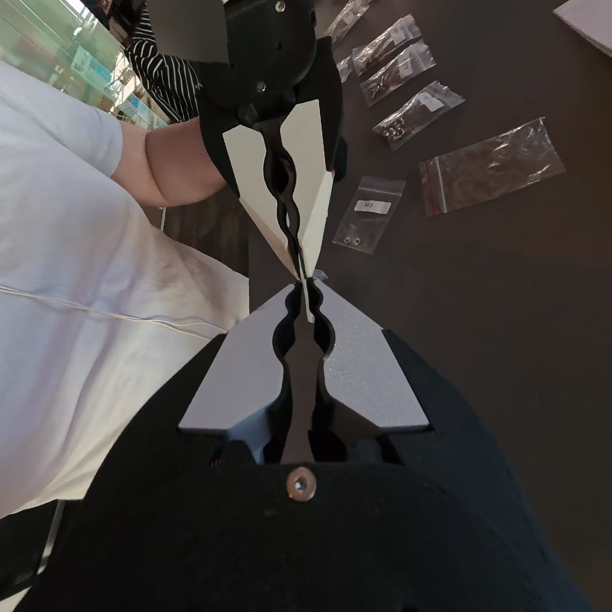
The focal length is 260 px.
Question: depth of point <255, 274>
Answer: 10.3 inches.

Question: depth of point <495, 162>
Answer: 6.9 inches.

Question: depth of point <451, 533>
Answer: 1.7 inches.

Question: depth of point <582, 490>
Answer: 4.4 inches.

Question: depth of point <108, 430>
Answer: 8.9 inches.

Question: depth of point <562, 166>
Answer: 6.0 inches.

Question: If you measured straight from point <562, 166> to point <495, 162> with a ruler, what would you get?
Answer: 1.4 inches.

